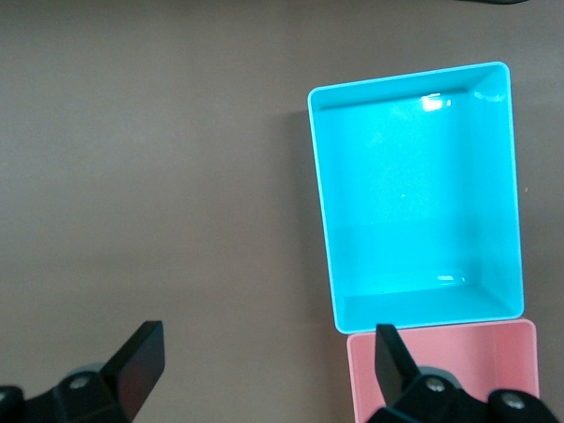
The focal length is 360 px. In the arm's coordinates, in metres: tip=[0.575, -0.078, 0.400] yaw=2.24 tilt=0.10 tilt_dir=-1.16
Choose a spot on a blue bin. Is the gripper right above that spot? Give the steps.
Blue bin: pixel (329, 228)
Where the gripper would land: (312, 215)
Error right in the image ≈ 0.026 m
Error up in the image ≈ -0.009 m
Image right, in the arm's axes = (cos(yaw), sin(yaw)) = (cos(2.24), sin(2.24)) = (-0.620, 0.784)
Image up, in the arm's axes = (-sin(yaw), cos(yaw)) = (-0.784, -0.620)
Move = error right * image right + error up * image up = 0.026 * (-0.620, 0.784) + (-0.009) * (-0.784, -0.620) = (-0.009, 0.026) m
Target = tip + move = (0.575, -0.078) + (-0.009, 0.026) = (0.566, -0.052) m
Length of the move = sqrt((-0.009)^2 + 0.026^2) = 0.028 m
Lined up (within 0.02 m)? 0.028 >= 0.02, so no
